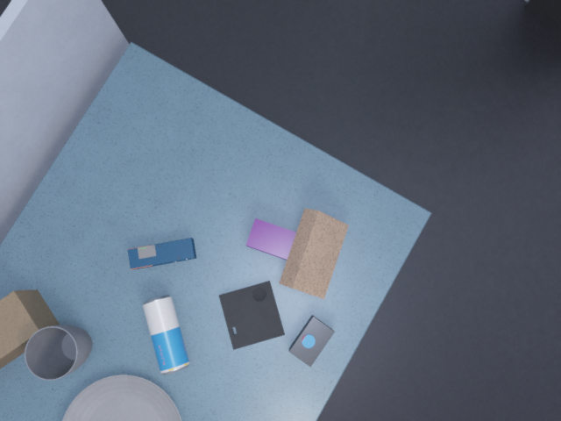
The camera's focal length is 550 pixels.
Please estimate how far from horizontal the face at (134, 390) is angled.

~23 deg

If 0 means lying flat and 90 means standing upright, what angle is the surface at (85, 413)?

~23 deg

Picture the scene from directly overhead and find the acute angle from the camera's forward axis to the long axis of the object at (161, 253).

~80 deg

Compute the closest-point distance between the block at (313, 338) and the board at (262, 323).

~20 millimetres

